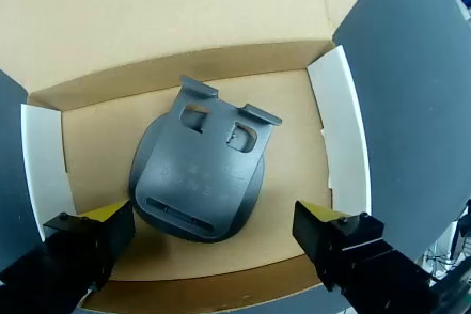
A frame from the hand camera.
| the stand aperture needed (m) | 0.086 |
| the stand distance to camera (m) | 0.133 |
